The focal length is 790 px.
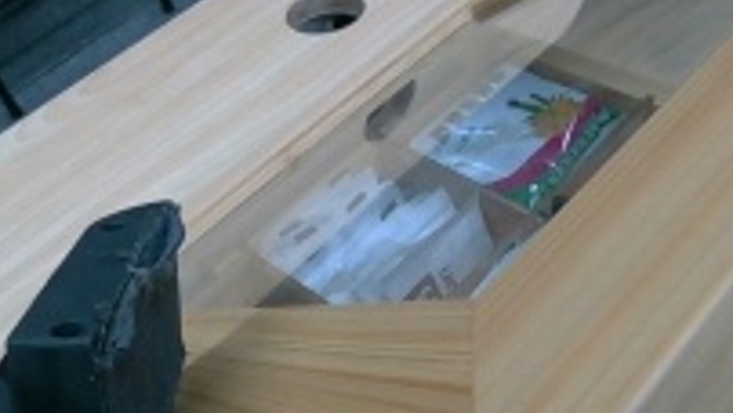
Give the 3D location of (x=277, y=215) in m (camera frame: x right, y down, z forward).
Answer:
(-0.032, 0.004, 0.280)

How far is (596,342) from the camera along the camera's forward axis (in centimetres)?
7.1

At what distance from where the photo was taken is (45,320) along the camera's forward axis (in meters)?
0.08

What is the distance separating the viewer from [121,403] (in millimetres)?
81

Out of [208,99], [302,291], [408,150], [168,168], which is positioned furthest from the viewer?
[208,99]

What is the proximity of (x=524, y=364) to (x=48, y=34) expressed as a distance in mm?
1982

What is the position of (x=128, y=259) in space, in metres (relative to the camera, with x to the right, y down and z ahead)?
(-0.030, 0.007, 0.097)

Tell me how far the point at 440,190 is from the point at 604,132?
6.4 centimetres

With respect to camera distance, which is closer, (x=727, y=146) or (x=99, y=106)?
(x=727, y=146)

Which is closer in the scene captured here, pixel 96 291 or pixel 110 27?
pixel 96 291

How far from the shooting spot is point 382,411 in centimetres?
8.4

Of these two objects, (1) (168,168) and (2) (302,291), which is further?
(1) (168,168)

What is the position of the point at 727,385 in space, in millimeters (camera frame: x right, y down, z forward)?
(30, 15, 67)

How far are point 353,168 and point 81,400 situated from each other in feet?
0.73

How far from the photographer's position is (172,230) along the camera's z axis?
110 millimetres

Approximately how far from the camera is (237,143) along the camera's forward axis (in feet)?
1.40

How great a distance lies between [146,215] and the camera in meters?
0.11

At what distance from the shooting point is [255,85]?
462mm

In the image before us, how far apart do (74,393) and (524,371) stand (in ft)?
0.15

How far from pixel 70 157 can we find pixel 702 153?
405 mm

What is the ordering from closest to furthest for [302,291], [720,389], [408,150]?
[720,389]
[302,291]
[408,150]

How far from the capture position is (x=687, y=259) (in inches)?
2.89

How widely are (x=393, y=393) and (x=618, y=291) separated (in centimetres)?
2.6
